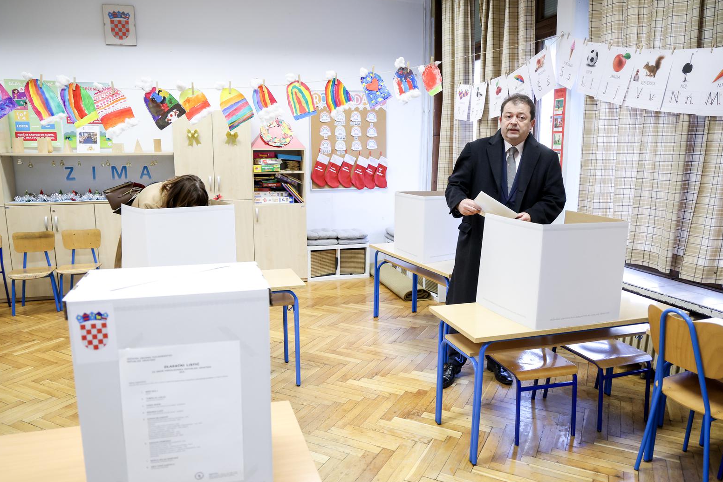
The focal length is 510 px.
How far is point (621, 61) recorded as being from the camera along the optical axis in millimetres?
3222

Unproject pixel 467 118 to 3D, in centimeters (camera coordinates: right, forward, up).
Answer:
(101, 488, 118)

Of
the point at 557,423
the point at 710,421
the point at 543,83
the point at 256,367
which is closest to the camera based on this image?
the point at 256,367

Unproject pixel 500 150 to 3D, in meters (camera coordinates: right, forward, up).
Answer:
(0.78, 2.85, 0.51)

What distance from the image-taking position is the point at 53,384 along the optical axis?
3262mm

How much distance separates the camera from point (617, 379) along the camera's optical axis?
3.31 meters

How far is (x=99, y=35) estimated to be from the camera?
202 inches

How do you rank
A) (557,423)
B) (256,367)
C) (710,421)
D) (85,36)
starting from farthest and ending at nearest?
(85,36) → (557,423) → (710,421) → (256,367)

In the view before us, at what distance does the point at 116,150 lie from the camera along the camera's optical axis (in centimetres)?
511

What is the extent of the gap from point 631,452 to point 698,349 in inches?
30.1

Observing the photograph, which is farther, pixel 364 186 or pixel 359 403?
pixel 364 186

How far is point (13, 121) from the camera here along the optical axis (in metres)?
4.92

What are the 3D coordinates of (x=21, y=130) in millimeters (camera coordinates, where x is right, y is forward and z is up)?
(-3287, 4942, 1072)

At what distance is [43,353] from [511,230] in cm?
349

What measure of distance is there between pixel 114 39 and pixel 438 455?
499cm

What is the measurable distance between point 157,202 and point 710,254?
2.93 m

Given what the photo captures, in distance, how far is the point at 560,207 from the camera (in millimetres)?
2750

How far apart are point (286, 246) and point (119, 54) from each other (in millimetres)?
2584

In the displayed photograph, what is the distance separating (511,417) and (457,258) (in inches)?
37.5

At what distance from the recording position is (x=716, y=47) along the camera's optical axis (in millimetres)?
2695

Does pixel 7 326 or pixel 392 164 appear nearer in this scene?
pixel 7 326

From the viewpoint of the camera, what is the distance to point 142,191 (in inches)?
83.0

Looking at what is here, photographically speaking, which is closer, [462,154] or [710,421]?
[710,421]
